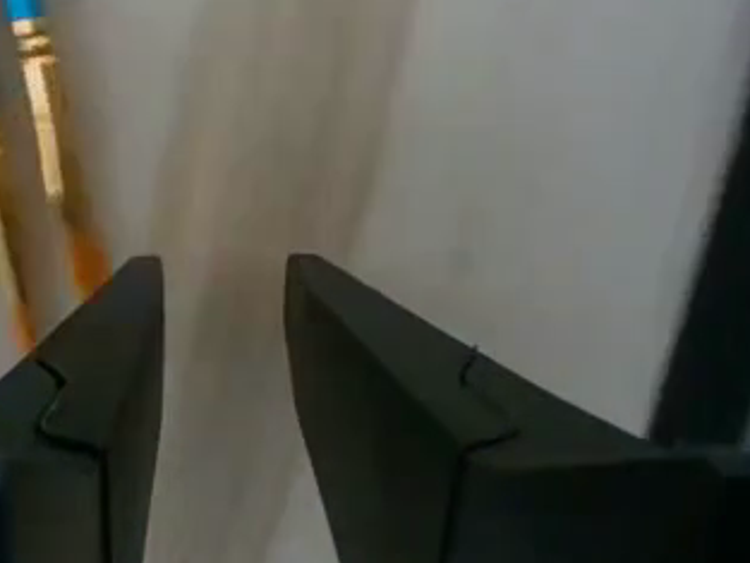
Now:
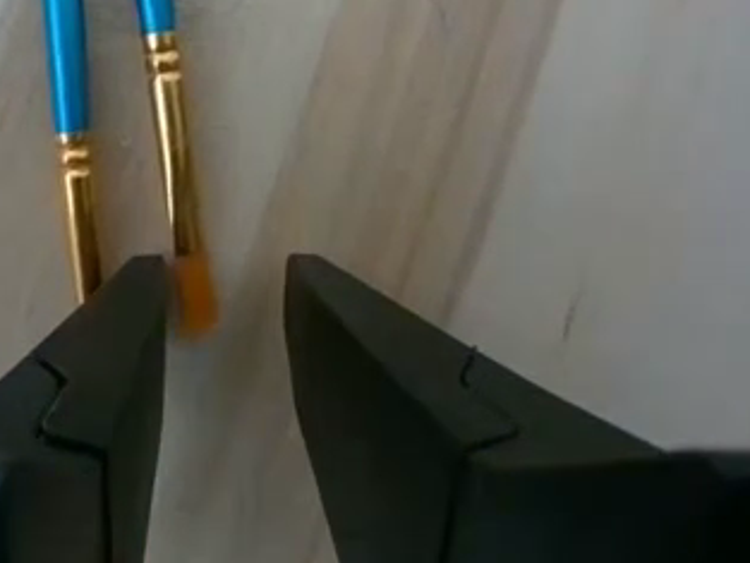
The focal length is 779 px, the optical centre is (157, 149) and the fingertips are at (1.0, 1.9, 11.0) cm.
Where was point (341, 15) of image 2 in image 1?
out of view
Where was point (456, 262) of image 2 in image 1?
[342, 227]
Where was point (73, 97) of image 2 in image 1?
out of view
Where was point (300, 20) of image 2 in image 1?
out of view
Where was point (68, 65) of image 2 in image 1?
out of view
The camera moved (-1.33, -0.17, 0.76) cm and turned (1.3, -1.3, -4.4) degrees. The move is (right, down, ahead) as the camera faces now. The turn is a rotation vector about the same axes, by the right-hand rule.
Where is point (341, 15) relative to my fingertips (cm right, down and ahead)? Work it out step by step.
Same point in image 1: out of view, so can't triangulate
Estimated depth: about 11.1 cm
Right of the camera = (x - centre x) * depth / focal length = (341 - 157) * 11.1 / 779 = 2.6 cm
Down from the camera = (y - centre y) * depth / focal length = (15 - 149) * 11.1 / 779 = -1.9 cm
Offset = (right, down, depth) - fingertips = (2.6, -1.9, 11.1) - (1.0, 1.9, 11.0) = (1.6, -3.8, 0.1) cm
If I closed now, would that point be between the fingertips? no
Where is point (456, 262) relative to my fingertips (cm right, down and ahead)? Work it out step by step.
Same point in image 1: (342, 227)
Lens distortion: small
Corrected for the turn = (342, 227) rotated by (-1.3, 1.3, 4.4) degrees = (354, 260)
Parallax in x = 354 - 456 = -102 px
Pixels from centre = 354 - 157 = 197 px
Depth = (focal length * move right - pixels from centre * move ahead) / parallax = (779 * (-1.33) - 197 * 0.76) / (-102) = (-1036.07 - 149.72) / (-102) = -1185.79 / (-102) = 11.6 cm
Right of the camera = (x - centre x) * depth / focal length = (456 - 157) * 11.6 / 779 = 4.5 cm
Down from the camera = (y - centre y) * depth / focal length = (262 - 149) * 11.6 / 779 = 1.7 cm
Offset = (right, down, depth) - fingertips = (4.5, 1.7, 11.6) - (1.0, 1.9, 11.0) = (3.5, -0.2, 0.6) cm
If I closed now, would that point be between the fingertips? maybe
